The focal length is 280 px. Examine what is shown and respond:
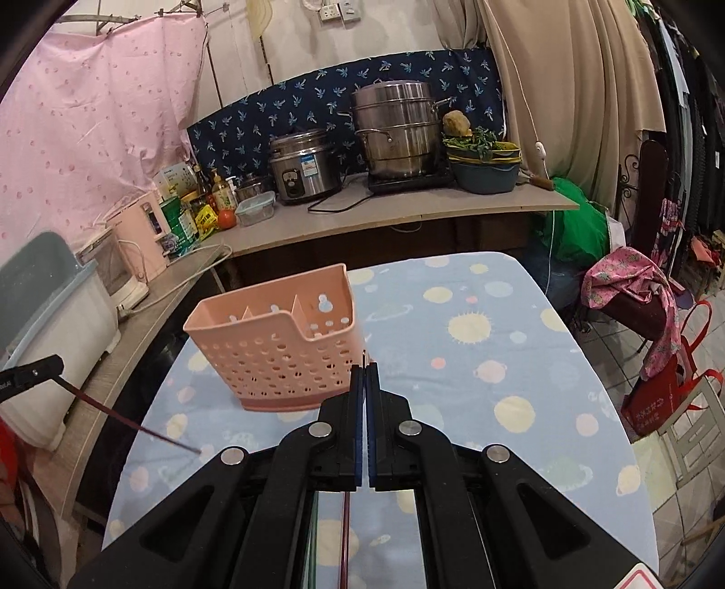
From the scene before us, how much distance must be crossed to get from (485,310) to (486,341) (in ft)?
0.220

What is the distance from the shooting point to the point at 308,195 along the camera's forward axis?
93.8 centimetres

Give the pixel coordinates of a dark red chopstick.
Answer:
[132, 424]

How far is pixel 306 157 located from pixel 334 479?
3.248 feet

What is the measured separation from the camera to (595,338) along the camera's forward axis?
3.607ft

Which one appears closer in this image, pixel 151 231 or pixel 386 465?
pixel 386 465

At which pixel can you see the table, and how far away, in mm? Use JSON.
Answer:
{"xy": [521, 317], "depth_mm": 366}

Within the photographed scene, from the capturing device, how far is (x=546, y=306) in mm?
371

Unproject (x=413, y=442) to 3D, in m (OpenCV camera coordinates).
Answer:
(0.014, 0.039, 0.071)

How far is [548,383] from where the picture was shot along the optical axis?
10.70 inches

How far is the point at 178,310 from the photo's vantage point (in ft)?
2.229

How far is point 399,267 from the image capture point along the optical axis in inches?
21.44

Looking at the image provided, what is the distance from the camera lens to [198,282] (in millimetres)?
722

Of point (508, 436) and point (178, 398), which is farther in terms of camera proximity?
point (178, 398)

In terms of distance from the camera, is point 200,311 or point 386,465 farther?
point 200,311

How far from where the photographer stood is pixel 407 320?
417mm

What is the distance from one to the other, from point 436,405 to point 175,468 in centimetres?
35.7

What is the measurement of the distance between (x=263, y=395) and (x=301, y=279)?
0.152 metres

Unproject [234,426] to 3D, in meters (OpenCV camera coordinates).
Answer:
(-0.172, 0.162, 0.321)
